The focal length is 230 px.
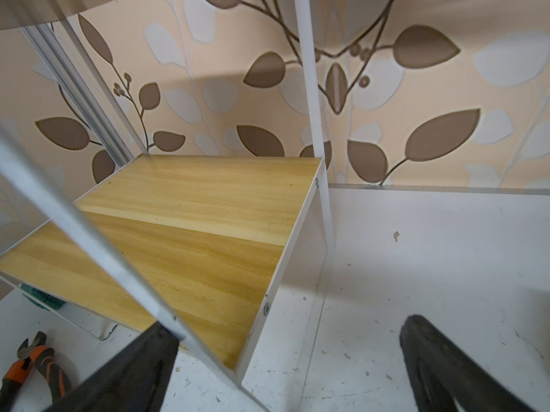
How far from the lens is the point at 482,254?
0.301 metres

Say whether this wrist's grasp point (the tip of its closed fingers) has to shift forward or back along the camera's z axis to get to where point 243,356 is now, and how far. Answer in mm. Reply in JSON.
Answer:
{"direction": "forward", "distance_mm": 34}

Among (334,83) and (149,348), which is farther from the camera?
(334,83)

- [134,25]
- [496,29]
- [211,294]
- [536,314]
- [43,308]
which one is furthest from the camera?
[134,25]

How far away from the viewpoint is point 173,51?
43.4cm

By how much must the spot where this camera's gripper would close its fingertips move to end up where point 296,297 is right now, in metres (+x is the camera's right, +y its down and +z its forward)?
(0.025, 0.069, 0.225)

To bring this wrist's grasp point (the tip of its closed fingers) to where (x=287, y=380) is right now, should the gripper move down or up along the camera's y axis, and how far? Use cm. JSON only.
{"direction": "down", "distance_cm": 12.9}

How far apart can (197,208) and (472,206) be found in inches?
16.40

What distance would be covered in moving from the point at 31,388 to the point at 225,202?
35.3cm

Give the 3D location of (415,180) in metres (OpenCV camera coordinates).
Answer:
(0.274, -0.046, 0.435)

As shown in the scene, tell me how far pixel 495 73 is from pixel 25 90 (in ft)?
2.775

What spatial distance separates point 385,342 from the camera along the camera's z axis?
0.257 metres

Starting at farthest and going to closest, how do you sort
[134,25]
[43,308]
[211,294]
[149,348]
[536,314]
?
[134,25], [43,308], [536,314], [211,294], [149,348]

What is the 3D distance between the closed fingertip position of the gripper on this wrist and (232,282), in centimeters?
7.7

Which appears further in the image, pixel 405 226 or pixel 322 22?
pixel 405 226

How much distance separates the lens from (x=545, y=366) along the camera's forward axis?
21.1cm

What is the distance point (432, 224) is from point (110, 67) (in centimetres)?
69.1

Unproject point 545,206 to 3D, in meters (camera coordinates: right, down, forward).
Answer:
(0.408, 0.002, 0.328)

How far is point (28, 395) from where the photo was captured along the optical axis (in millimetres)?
311

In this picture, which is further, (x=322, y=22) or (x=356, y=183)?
(x=356, y=183)

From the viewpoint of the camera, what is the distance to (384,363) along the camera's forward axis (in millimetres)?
244

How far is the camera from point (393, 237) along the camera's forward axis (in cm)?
35.3

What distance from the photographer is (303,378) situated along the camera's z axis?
0.253 m

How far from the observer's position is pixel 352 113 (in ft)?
1.292

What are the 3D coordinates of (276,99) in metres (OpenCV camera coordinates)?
(0.004, -0.184, 0.425)

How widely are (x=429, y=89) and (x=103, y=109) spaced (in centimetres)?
70.5

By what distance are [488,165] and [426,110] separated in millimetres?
146
